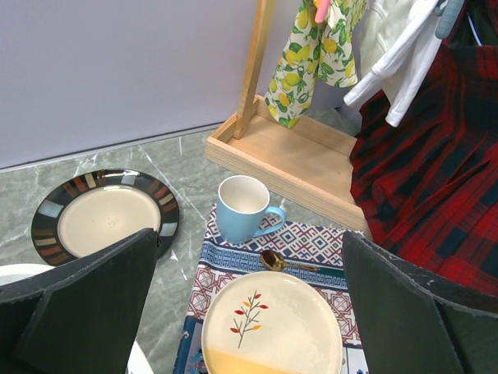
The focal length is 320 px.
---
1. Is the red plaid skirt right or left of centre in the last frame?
right
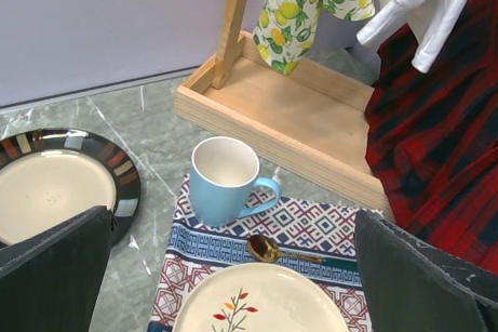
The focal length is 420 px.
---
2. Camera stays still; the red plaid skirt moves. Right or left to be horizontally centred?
left
